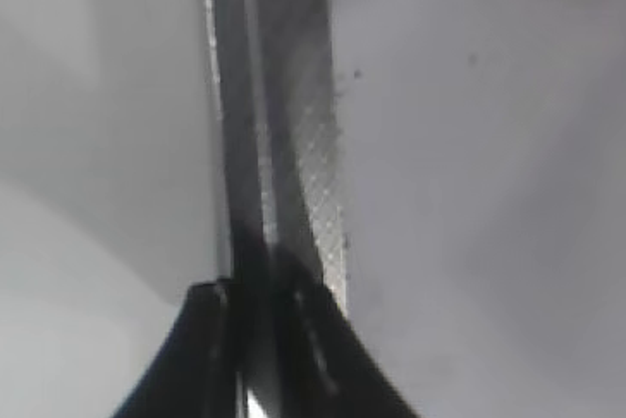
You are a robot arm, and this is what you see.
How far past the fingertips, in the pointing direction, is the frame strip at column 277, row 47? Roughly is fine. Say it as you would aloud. three centimetres
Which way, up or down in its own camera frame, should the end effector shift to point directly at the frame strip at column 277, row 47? up
